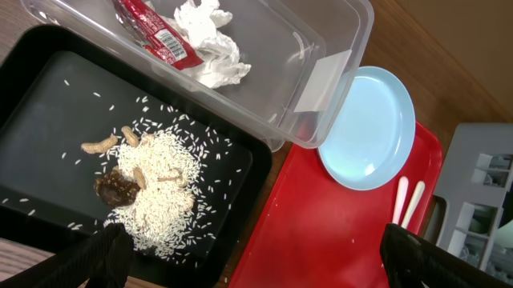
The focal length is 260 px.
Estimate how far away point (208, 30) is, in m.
0.270
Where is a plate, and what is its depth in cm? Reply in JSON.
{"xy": [365, 147], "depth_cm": 42.0}
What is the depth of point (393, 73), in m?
0.448
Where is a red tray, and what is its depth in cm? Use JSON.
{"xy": [313, 249], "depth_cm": 38.5}
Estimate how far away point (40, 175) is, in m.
0.257
